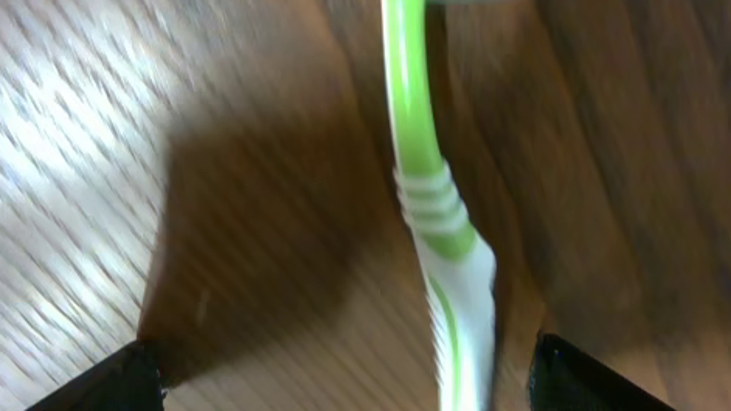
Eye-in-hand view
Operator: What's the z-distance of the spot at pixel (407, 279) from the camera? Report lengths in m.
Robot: 0.095
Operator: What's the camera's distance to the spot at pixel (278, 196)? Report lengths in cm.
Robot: 8.5
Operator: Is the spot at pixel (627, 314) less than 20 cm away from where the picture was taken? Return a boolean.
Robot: True
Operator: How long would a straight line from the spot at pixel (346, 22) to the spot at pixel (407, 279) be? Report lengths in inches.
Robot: 1.8
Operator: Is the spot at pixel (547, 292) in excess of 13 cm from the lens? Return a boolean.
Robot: False
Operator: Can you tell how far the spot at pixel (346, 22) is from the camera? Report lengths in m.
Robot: 0.074
